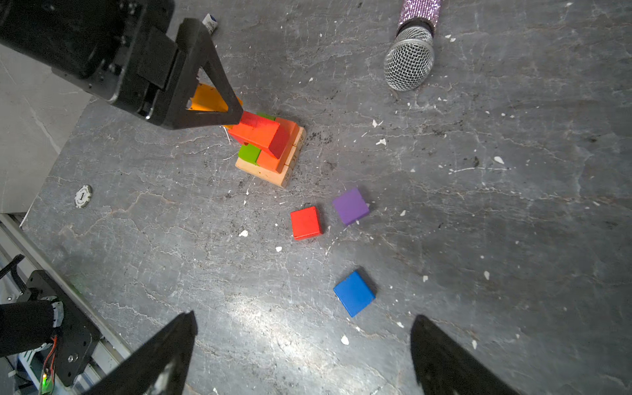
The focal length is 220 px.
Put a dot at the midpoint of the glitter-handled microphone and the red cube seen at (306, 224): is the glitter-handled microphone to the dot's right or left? Right
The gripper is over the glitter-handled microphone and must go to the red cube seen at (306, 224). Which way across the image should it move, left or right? Left
